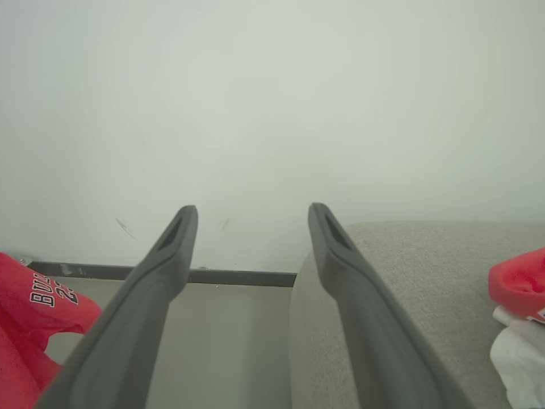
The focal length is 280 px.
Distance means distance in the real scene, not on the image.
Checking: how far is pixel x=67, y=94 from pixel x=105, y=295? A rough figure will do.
about 0.50 m
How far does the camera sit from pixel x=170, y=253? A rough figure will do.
about 0.08 m
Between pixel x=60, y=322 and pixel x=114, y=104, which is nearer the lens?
pixel x=60, y=322
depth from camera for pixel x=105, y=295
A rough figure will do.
about 0.68 m
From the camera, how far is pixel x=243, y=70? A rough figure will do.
about 0.52 m
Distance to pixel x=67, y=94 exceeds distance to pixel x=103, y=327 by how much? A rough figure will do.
about 0.46 m
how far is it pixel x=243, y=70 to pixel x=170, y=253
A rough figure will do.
about 0.51 m
